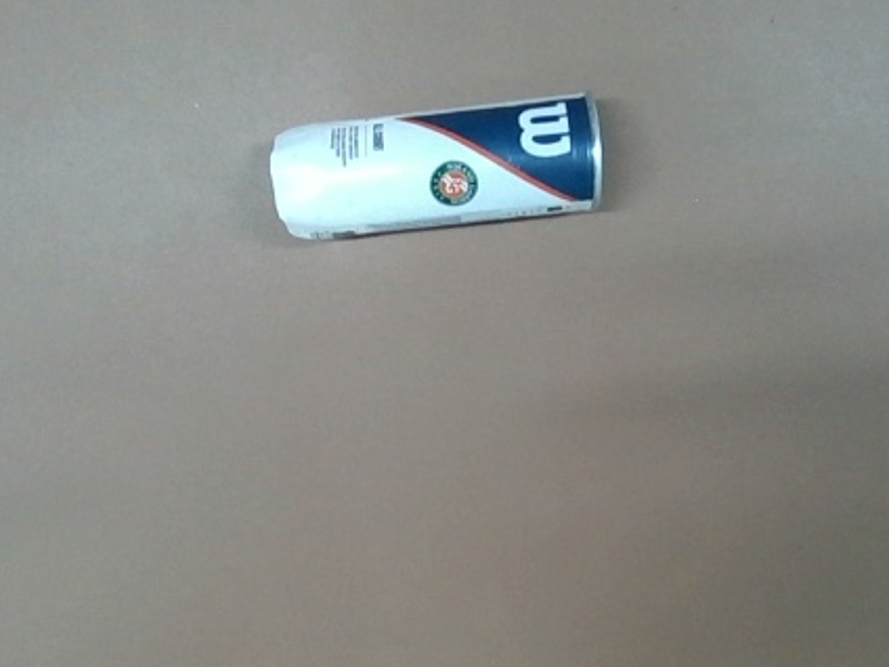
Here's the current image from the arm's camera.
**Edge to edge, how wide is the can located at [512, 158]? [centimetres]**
Approximately 7.1 centimetres

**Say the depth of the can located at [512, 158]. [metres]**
Approximately 0.507 metres

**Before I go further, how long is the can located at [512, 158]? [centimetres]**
Approximately 20.9 centimetres

